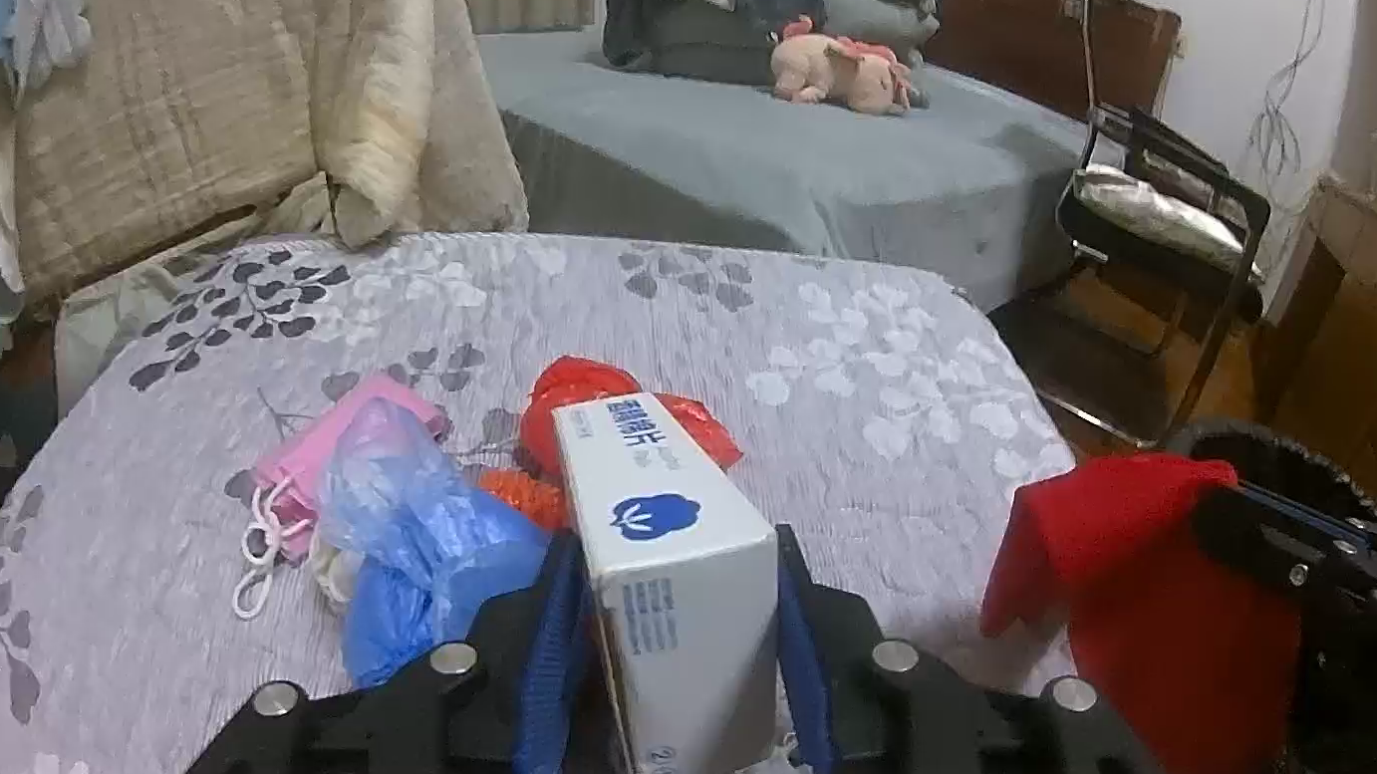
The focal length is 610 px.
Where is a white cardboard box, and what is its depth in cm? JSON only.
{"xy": [680, 553], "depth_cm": 9.2}
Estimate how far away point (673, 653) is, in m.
0.094
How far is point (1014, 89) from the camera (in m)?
1.929
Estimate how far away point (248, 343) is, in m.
0.295
